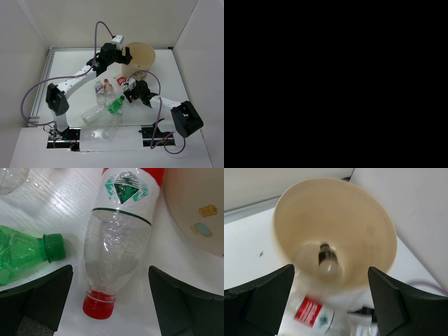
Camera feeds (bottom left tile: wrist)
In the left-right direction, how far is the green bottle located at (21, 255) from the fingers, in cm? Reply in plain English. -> The side-to-side move that centers the gripper on the green bottle located at (21, 255) is 8.6 centimetres to the left.
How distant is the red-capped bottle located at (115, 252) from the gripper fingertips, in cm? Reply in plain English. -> Distance from the claw tips to the red-capped bottle located at (115, 252) is estimated at 3.1 centimetres.
